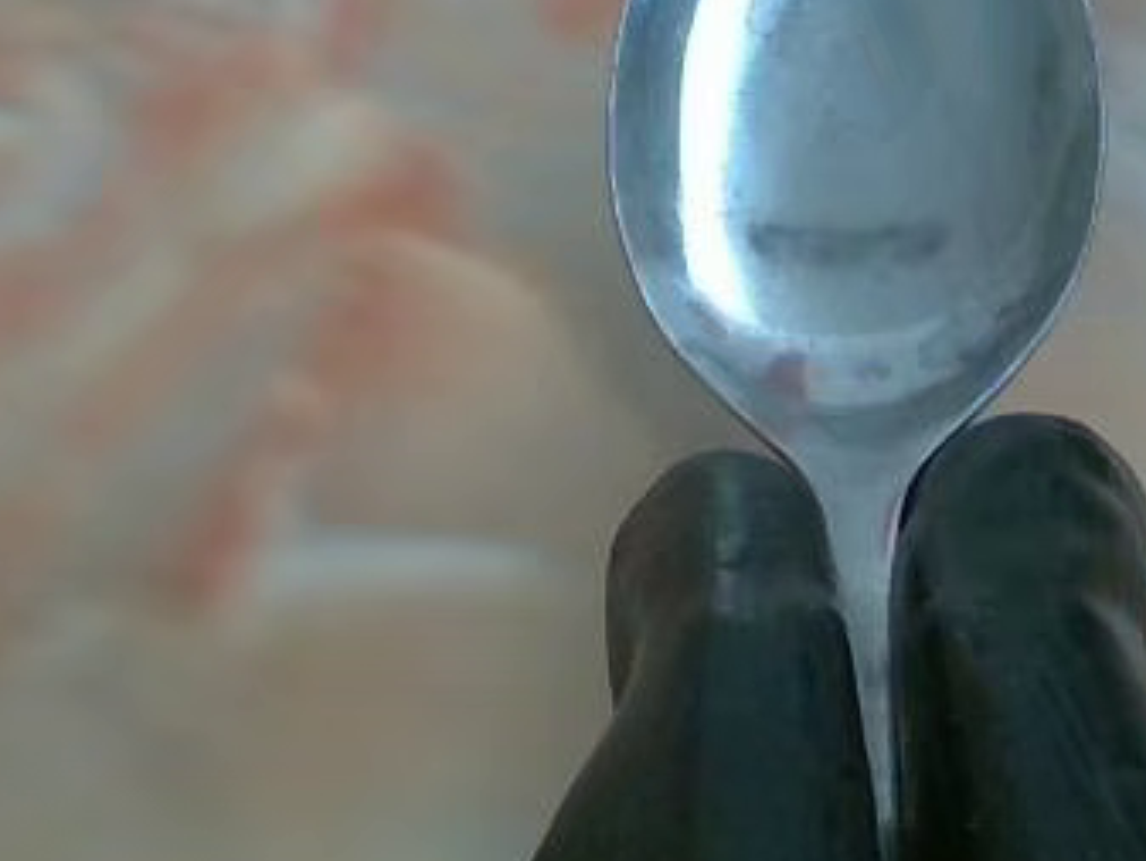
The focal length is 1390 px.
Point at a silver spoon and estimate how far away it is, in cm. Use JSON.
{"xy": [855, 100], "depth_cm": 11.9}
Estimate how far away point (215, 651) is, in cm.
14.1
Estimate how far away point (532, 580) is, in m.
0.14
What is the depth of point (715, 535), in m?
0.09
